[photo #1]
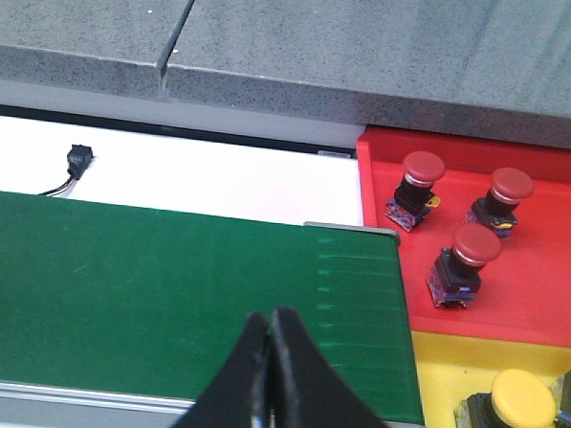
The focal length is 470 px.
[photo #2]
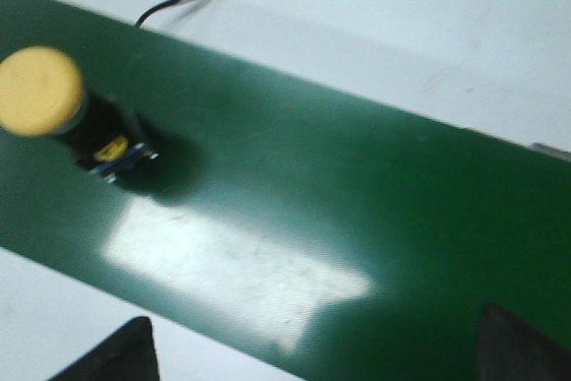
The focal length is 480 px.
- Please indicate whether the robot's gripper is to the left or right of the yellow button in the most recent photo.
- right
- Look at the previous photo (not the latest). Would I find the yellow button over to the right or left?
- right
